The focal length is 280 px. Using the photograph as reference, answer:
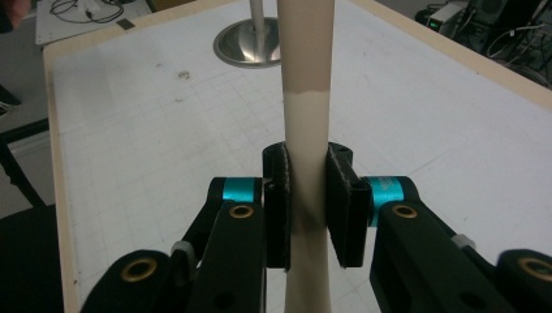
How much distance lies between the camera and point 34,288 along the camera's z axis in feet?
0.90

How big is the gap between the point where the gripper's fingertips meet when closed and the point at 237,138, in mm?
215

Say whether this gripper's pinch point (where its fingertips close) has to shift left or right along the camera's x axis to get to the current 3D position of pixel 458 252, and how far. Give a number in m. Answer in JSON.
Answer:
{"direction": "right", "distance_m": 0.027}

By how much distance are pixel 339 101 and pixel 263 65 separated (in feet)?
0.41

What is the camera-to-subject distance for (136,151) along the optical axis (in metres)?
0.32

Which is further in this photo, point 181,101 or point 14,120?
point 14,120

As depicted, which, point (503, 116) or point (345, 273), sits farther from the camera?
point (503, 116)

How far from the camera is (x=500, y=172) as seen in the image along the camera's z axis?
0.892 ft

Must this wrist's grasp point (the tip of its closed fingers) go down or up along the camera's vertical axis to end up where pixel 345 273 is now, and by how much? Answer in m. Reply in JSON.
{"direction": "down", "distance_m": 0.086}

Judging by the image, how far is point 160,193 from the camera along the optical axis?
279mm

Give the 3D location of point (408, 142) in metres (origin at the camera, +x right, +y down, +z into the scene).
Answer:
(0.142, -0.014, 0.302)

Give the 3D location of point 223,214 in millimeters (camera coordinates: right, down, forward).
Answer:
(-12, 14, 67)

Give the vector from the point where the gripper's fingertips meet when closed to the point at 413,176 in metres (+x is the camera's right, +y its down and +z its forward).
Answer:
(0.125, 0.014, 0.163)

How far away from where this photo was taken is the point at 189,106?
36.0cm

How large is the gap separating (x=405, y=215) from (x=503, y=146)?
0.30 metres

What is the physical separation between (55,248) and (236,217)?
34.0cm

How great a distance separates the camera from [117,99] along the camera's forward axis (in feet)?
1.24

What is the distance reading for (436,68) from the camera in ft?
1.25

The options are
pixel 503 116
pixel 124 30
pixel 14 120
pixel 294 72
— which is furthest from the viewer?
pixel 14 120

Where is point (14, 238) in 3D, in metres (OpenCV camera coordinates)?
(-0.298, 0.094, 0.322)

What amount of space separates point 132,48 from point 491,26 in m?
1.56

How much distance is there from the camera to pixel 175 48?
45.0cm

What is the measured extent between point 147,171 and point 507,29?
5.652 feet

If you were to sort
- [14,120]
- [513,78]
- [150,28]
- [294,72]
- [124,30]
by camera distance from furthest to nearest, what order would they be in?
1. [14,120]
2. [124,30]
3. [150,28]
4. [513,78]
5. [294,72]

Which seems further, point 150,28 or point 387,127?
point 150,28

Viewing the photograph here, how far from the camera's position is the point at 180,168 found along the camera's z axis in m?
0.30

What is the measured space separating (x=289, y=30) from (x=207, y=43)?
1.386ft
